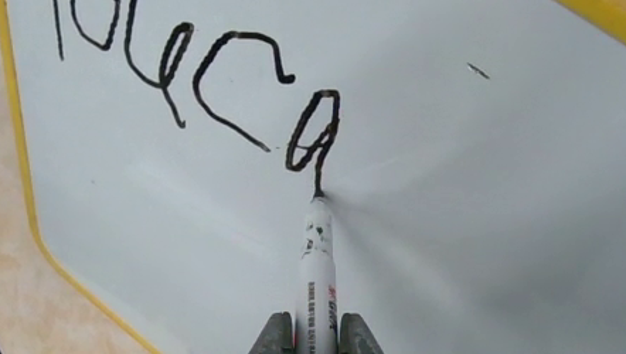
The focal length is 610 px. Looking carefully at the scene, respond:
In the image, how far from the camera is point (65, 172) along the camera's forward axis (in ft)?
0.935

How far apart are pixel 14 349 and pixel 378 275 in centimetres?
28.5

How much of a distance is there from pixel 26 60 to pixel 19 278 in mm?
190

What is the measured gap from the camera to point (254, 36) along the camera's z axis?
7.28 inches

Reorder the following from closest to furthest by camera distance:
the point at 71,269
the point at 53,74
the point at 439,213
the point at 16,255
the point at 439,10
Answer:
the point at 439,10
the point at 439,213
the point at 53,74
the point at 71,269
the point at 16,255

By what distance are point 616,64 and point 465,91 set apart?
3.7cm

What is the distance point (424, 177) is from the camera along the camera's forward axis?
0.177 meters

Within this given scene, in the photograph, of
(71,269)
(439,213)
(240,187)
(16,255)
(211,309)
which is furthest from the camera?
(16,255)

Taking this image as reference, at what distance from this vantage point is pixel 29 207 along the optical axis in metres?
0.327

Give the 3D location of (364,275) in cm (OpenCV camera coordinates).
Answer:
(1.8, 3.5, 21.2)

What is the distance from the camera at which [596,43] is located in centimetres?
13.1

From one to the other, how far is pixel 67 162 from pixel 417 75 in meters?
0.180

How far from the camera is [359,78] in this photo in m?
0.173

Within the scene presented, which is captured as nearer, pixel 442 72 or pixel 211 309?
pixel 442 72

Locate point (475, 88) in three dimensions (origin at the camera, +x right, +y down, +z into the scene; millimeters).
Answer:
(40, -22, 154)

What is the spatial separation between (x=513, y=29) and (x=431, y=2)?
0.021 m

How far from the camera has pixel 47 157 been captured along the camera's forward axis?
0.945 feet

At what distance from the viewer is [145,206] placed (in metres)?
0.267

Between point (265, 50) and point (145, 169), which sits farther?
point (145, 169)

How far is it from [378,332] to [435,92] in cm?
9.9

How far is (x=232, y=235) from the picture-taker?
246 millimetres

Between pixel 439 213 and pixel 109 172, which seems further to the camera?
pixel 109 172

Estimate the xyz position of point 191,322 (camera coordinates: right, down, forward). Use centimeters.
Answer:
(-6.0, 7.2, 30.0)
